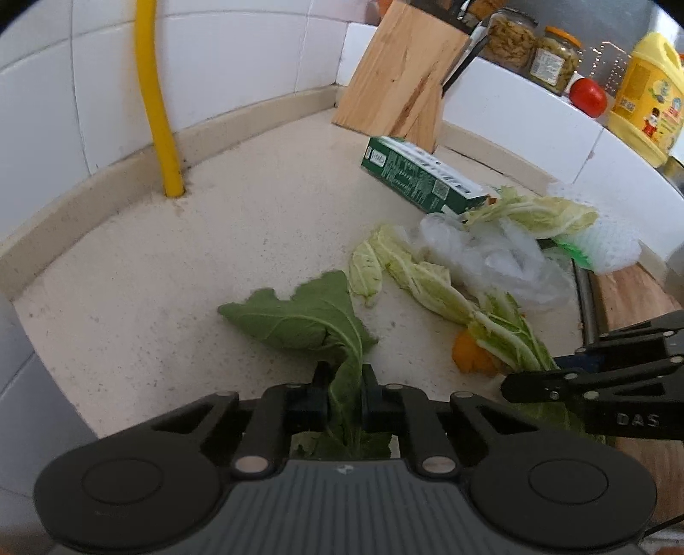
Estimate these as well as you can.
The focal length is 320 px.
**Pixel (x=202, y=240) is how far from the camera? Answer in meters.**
approximately 0.226 meters

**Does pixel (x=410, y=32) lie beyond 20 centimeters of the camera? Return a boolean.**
true

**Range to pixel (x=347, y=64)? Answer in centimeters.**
approximately 44.7 centimeters

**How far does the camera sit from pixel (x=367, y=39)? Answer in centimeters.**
approximately 40.4 centimeters

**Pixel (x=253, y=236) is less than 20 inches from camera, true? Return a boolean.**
true

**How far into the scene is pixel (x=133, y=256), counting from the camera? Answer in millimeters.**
approximately 202 millimeters

